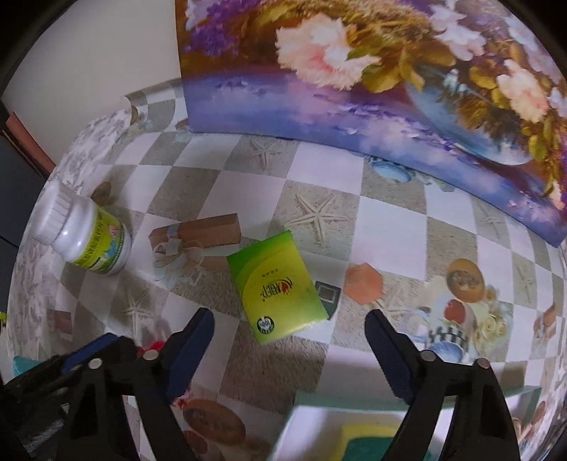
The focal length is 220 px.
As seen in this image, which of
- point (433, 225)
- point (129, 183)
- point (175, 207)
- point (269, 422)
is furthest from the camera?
point (129, 183)

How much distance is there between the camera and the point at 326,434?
11.4 cm

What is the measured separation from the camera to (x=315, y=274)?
15.8 centimetres

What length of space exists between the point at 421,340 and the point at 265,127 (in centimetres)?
24.3

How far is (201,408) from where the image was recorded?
127 mm

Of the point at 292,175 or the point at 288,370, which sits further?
the point at 292,175

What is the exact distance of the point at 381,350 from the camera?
0.083 meters

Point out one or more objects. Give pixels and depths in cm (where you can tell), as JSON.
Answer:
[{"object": "yellow-and-green sponge", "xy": [361, 443]}, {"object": "green tissue pack", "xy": [276, 287], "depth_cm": 13.3}]

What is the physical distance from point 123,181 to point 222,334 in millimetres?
231

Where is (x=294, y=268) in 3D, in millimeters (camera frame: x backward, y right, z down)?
(-136, 4, 12)

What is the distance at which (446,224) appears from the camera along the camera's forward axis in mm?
165

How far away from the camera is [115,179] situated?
0.215 m

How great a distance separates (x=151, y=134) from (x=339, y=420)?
39.4 centimetres

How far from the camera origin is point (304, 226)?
17.2 centimetres

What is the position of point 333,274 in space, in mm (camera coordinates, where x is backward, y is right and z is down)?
(-157, 34, 18)

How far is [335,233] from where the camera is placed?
0.552ft

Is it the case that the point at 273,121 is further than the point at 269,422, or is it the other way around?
the point at 273,121

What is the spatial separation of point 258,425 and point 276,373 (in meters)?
0.047
